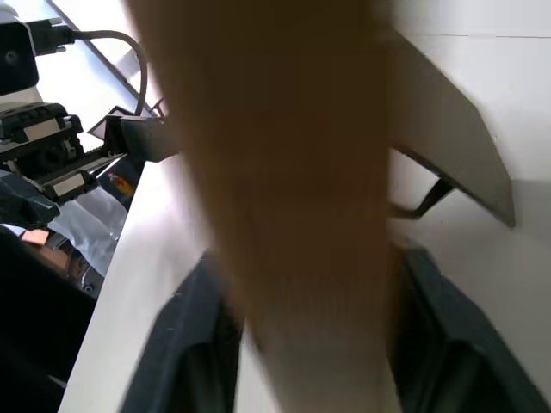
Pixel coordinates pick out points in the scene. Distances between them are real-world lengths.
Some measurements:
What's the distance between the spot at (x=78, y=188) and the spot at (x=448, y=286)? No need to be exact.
0.20 meters
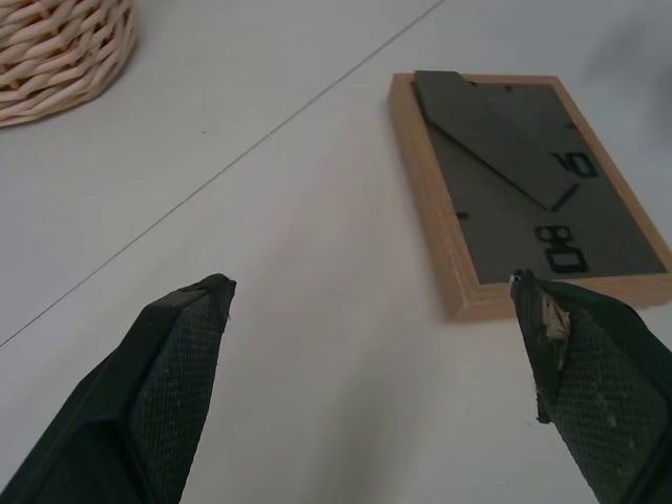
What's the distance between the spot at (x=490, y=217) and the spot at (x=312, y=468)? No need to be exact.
0.14 meters
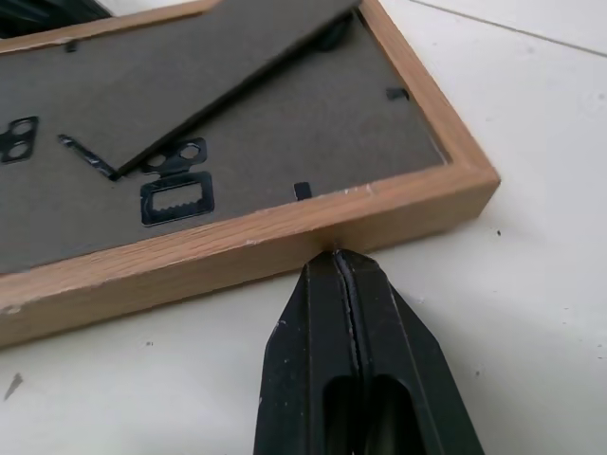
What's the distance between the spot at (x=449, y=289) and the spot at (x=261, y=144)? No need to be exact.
0.07 meters
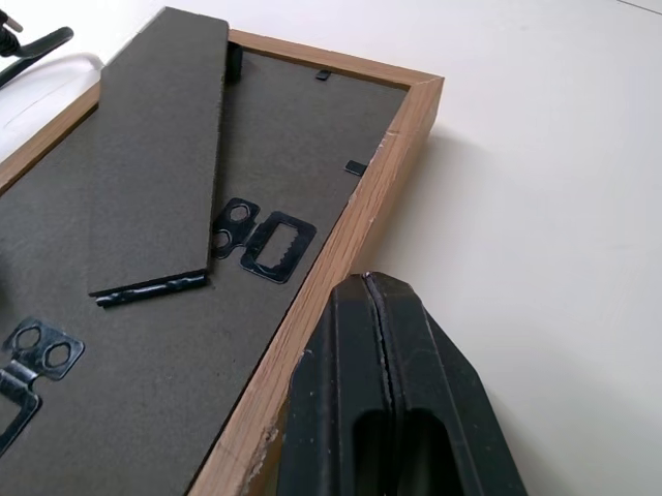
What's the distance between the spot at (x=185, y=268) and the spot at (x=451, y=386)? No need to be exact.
0.07 meters
